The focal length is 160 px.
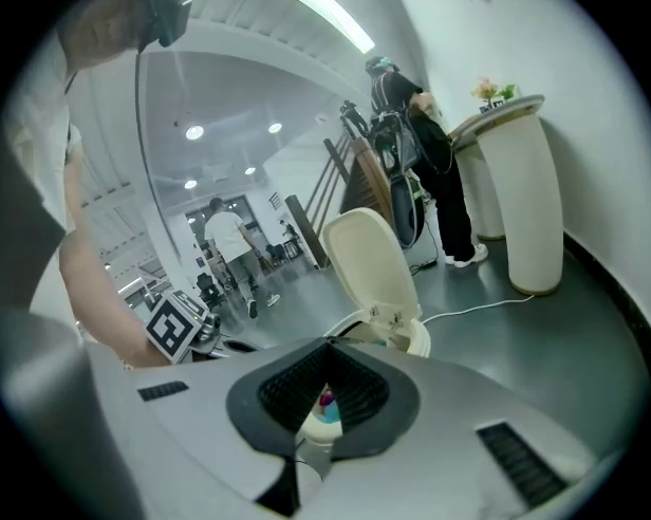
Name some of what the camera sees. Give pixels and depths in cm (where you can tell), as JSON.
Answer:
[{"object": "white cable", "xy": [482, 304]}, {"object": "white pedestal", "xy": [529, 202]}, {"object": "raised lid", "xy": [371, 257], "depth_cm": 29.2}]

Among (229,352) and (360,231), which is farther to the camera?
(360,231)

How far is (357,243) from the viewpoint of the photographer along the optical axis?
1.003ft

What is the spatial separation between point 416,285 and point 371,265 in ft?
3.080

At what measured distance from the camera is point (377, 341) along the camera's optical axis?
41.0 cm

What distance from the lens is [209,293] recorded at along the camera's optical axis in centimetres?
447.5

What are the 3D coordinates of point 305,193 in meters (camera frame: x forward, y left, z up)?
(2.956, 0.382, 1.286)

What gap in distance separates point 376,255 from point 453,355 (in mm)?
623

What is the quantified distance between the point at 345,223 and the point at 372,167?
1629 millimetres

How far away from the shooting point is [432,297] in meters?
0.846

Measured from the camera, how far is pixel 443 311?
2.334 feet

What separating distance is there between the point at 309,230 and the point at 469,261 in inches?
91.68

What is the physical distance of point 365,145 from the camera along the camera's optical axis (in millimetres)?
1472

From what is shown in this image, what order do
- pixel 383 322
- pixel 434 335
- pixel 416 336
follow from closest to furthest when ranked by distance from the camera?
pixel 416 336, pixel 383 322, pixel 434 335

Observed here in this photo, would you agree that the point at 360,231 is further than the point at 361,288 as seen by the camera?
No

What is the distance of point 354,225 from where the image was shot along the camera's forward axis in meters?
0.283

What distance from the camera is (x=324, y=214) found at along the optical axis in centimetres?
314.9

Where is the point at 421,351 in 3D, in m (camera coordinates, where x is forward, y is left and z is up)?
(0.223, -0.159, -0.154)
